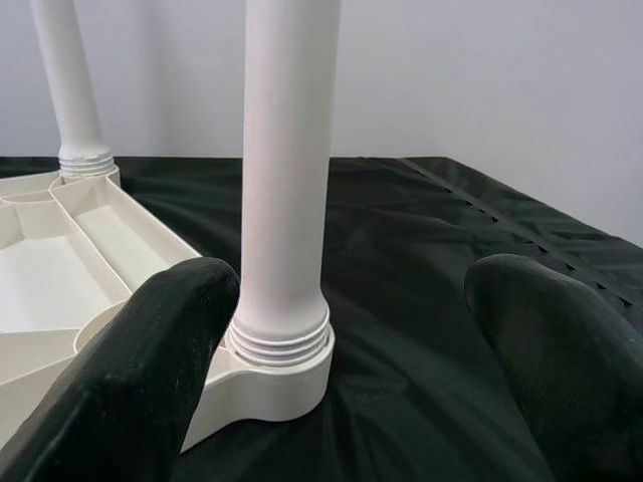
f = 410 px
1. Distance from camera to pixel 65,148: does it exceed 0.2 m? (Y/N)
Y
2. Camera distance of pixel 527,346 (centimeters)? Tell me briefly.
The estimated depth of pixel 527,346 from the camera is 7.8 cm.
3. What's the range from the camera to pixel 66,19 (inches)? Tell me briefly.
Pixel 66,19 is at a depth of 14.9 in.
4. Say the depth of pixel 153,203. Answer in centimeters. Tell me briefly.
Seen from the camera, pixel 153,203 lies at a depth of 45.2 cm.
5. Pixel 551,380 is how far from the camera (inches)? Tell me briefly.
Relative to the camera, pixel 551,380 sits at a depth of 2.8 in.
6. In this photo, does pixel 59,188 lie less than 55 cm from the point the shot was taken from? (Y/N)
Y
